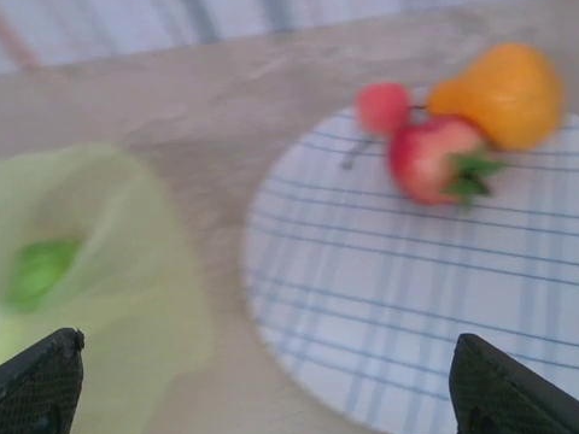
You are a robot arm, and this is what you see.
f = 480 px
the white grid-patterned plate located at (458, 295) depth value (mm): 287
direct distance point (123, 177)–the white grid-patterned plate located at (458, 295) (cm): 20.3
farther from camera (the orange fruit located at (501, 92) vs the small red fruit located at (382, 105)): small red fruit
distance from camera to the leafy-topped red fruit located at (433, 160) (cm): 28.5
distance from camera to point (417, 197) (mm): 301
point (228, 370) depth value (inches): 12.0
